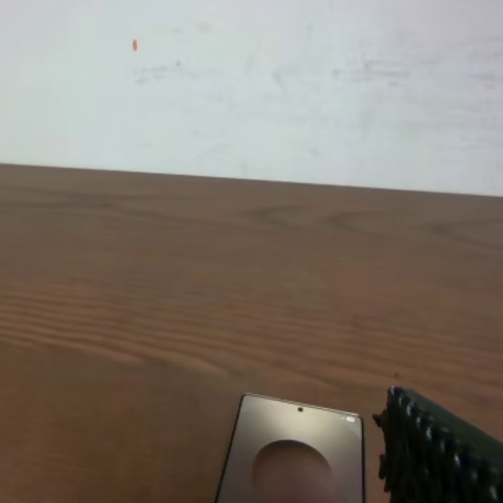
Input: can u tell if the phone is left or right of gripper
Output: right
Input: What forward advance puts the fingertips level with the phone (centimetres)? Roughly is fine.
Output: 12 cm
